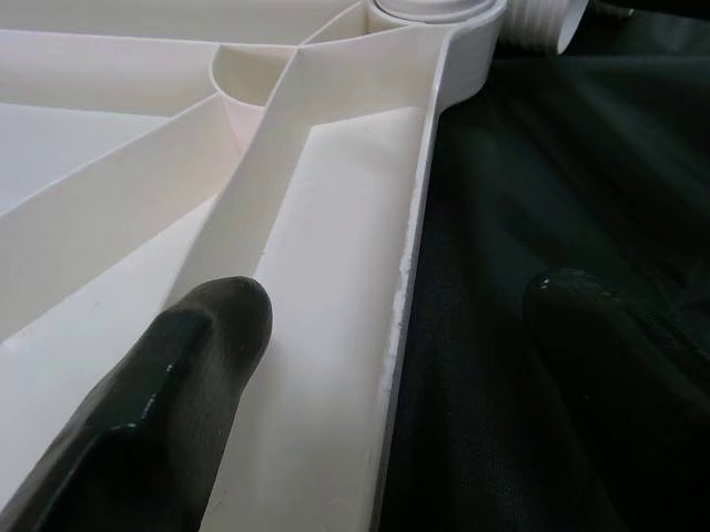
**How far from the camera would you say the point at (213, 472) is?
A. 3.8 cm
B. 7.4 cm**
B

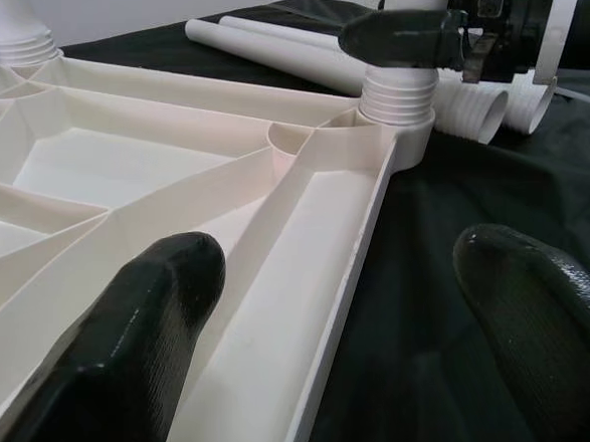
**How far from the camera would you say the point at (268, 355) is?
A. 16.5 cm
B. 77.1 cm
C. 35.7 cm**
A

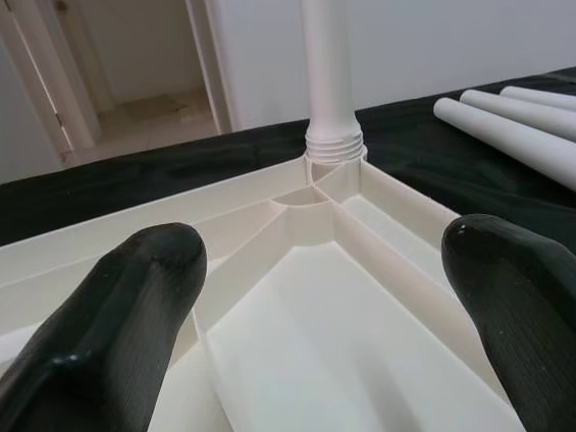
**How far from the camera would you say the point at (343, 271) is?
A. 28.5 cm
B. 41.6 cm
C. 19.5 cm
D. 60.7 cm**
A

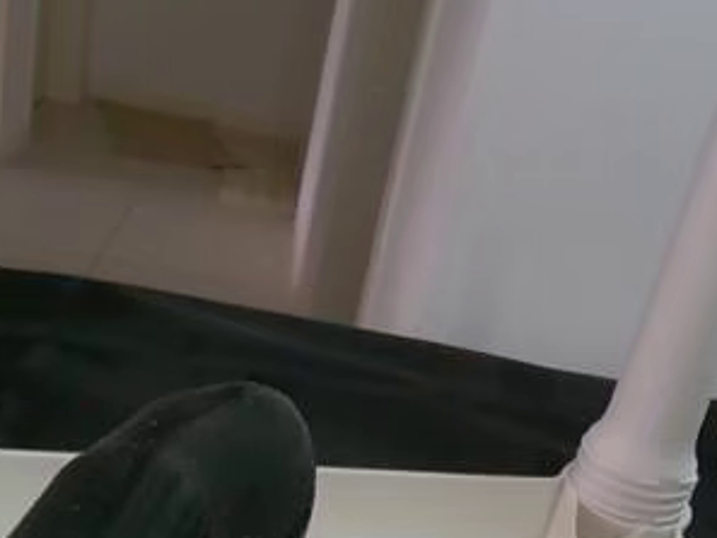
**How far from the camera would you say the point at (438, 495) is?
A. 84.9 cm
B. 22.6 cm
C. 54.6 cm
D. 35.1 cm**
D

